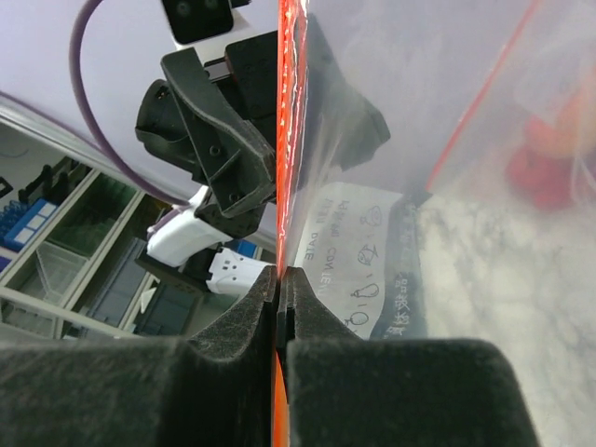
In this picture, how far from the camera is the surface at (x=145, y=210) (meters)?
2.37 m
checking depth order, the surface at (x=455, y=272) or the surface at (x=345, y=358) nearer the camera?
The surface at (x=345, y=358)
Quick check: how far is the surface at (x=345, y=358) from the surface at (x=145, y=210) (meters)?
2.55 m
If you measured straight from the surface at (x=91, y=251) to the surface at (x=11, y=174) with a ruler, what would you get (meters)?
0.80 m
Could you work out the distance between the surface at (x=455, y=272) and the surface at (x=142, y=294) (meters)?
1.83 m
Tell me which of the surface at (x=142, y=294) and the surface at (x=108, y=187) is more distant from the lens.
The surface at (x=108, y=187)
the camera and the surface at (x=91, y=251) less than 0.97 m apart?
No
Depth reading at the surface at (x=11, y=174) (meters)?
2.29 m
